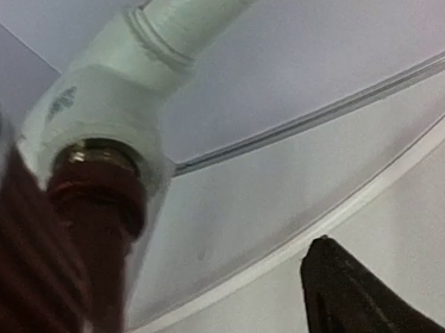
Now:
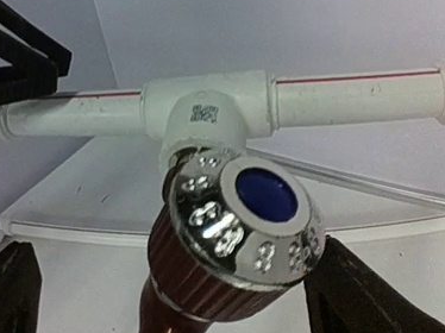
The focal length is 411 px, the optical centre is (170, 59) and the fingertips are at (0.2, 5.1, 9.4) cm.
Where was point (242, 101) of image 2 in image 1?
[111, 60]
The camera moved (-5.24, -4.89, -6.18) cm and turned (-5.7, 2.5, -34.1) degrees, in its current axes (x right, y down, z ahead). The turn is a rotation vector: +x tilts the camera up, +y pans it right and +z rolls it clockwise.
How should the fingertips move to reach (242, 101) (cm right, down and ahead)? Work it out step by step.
Same point in image 1: (111, 60)
Lens distortion: small
Without the rotation = (111, 60) rotated by (5.7, -2.5, 34.1) degrees = (115, -18)
Disparity in x = 115 - 242 = -127 px
Pixels from centre = 115 - 170 = -55 px
Depth = (focal length * move right - pixels from centre * move ahead) / disparity = (411 * (-5.24) - (-55) * (-6.18)) / (-127) = (-2153.64 - 339.9) / (-127) = -2493.54 / (-127) = 19.6 cm
Right of the camera = (x - centre x) * depth / focal length = (242 - 170) * 19.6 / 411 = 3.4 cm
Down from the camera = (y - centre y) * depth / focal length = (101 - 59) * 19.6 / 411 = 2.0 cm
Offset = (right, down, depth) - fingertips = (3.4, 2.0, 19.6) - (0.2, 5.1, 9.4) = (3.2, -3.1, 10.2) cm
Between the fingers? no
